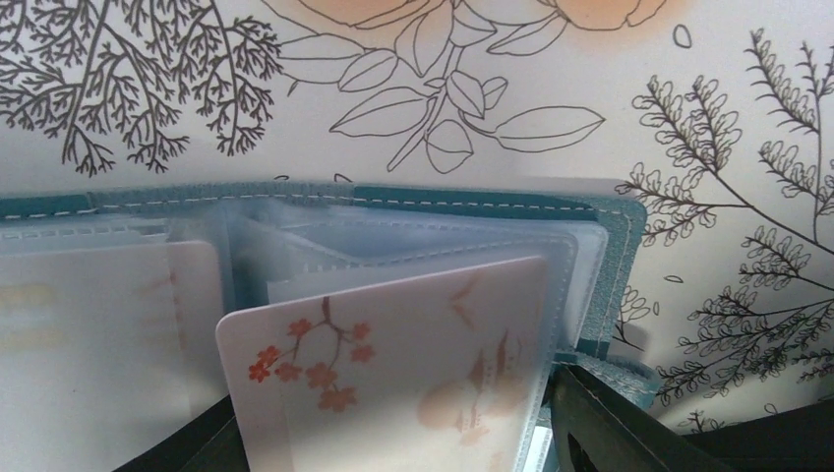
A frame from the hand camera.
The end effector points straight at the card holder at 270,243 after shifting 1.2 inches left and 1.4 inches up.
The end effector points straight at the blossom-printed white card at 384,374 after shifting 0.3 inches left and 0.5 inches up.
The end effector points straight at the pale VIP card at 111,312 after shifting 2.3 inches left and 1.0 inches up.
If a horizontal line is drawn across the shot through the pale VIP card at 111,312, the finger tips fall below it.
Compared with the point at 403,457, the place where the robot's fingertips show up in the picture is higher.
